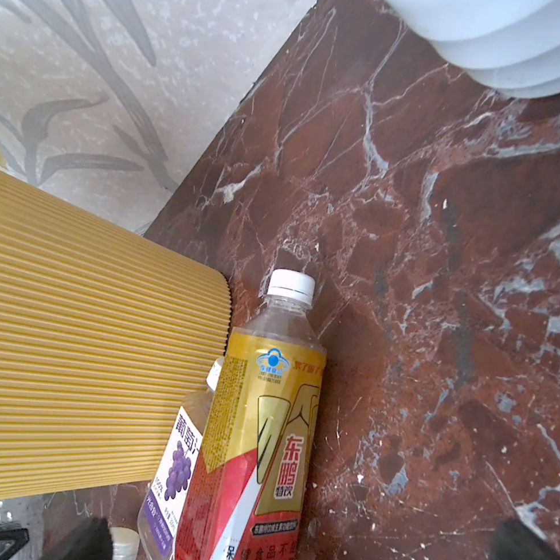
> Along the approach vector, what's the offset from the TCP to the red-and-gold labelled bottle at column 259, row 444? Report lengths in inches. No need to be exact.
4 in
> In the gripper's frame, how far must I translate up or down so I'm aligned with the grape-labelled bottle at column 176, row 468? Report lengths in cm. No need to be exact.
Down 15 cm
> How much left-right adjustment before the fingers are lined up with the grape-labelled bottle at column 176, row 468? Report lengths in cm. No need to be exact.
Left 9 cm
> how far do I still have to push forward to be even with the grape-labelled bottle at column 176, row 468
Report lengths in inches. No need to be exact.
6 in
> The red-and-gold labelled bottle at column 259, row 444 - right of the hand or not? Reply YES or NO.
NO
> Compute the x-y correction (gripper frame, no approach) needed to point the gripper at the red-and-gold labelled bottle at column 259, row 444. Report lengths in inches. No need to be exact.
Left 1 in, then down 3 in
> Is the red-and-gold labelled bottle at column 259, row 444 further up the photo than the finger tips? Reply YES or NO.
YES
